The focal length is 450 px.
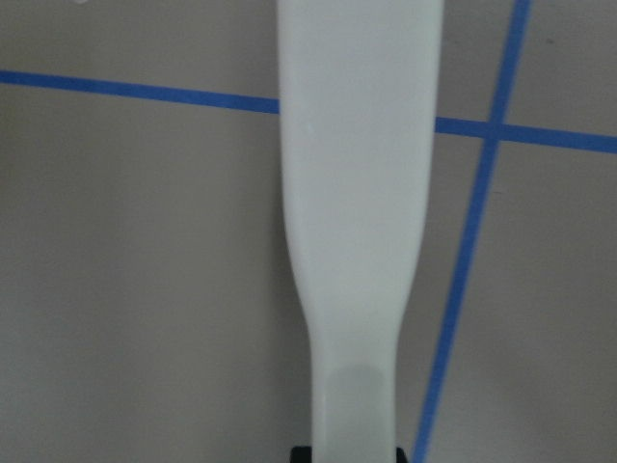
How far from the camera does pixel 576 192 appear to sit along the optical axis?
0.279m

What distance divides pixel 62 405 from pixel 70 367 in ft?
0.129

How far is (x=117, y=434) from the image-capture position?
15.14 inches

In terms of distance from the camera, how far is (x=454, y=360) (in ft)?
1.028

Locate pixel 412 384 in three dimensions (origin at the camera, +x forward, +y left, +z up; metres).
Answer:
(0.322, -0.074, -0.111)

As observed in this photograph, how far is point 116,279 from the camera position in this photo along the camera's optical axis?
359 mm

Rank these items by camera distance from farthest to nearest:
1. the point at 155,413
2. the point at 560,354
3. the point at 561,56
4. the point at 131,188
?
the point at 155,413 → the point at 131,188 → the point at 560,354 → the point at 561,56

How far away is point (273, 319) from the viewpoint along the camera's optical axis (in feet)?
1.102

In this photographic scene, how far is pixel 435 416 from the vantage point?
1.060 ft

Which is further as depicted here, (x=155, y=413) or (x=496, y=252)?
(x=155, y=413)

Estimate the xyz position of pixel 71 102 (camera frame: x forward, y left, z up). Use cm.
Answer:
(33.8, 18.1, 9.7)

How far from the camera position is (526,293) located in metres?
0.296

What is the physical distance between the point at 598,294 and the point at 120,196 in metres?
0.345

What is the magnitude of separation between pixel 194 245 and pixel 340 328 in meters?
0.201

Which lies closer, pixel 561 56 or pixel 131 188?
pixel 561 56

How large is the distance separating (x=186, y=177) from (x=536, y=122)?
9.46 inches

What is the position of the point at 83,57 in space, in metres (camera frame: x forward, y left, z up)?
(0.328, 0.167, 0.127)

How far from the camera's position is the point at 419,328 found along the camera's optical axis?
314 mm

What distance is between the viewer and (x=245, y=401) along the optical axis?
353 mm

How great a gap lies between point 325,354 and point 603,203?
217 millimetres

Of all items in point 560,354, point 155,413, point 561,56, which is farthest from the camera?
point 155,413

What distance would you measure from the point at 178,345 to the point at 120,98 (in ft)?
0.641

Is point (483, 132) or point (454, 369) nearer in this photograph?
point (483, 132)
